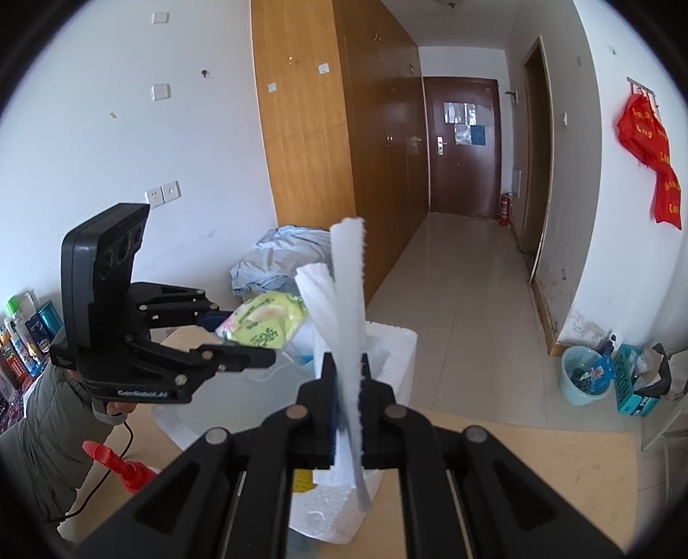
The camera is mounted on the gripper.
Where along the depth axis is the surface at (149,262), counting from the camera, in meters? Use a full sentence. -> The distance between the lens and the surface at (149,262) is 0.958 metres.
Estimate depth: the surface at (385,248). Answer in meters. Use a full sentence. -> Relative to the camera, the surface at (385,248) sits at a depth of 2.010 metres.
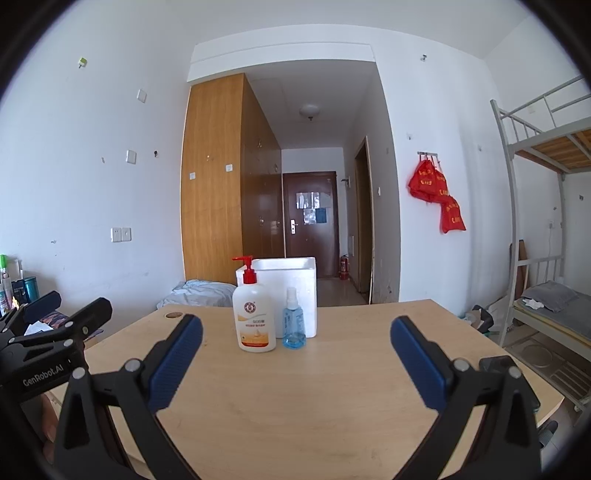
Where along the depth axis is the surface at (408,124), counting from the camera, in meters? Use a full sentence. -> The distance between the lens and the surface at (408,124) is 1.509 metres.
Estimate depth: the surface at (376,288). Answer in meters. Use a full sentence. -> Relative to the camera, the surface at (376,288) sits at a depth of 2.346 metres.
